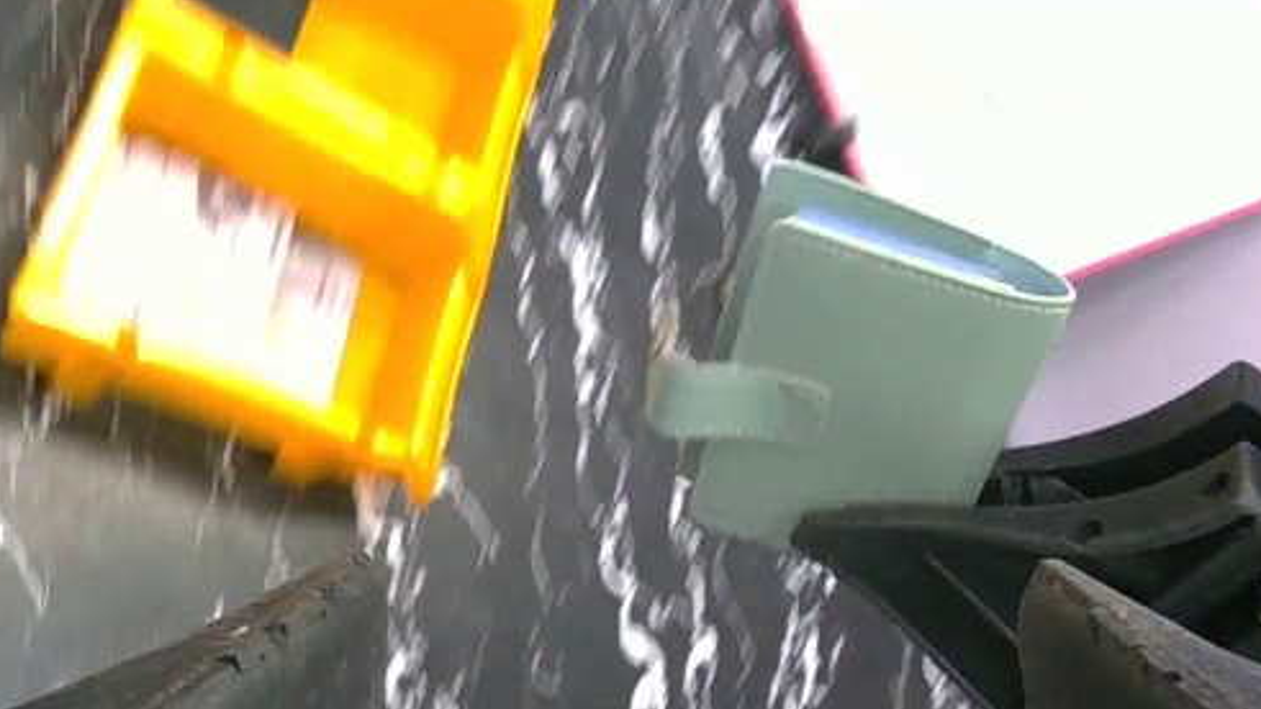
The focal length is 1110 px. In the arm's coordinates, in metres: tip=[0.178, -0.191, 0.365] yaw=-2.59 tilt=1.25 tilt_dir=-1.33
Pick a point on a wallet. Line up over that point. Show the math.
Wallet: pixel (846, 404)
Going straight down, the gripper lands at: (40, 674)
Offset right in the picture ~ 0.110 m
Offset up in the picture ~ 0.062 m
Picture right, in the arm's axes = (cos(yaw), sin(yaw)) = (cos(-2.59), sin(-2.59)) = (-0.852, -0.524)
Picture up, in the arm's axes = (-sin(yaw), cos(yaw)) = (0.524, -0.852)
Move = offset right * picture right + offset up * picture up = 0.110 * (-0.852, -0.524) + 0.062 * (0.524, -0.852) = (-0.061, -0.110) m
New position = tip + move = (0.178, -0.191) + (-0.061, -0.110) = (0.117, -0.301) m
Length of the move = sqrt((-0.061)**2 + (-0.110)**2) = 0.126 m
Already lined up (within 0.02 m)? 0.126 >= 0.02, so no
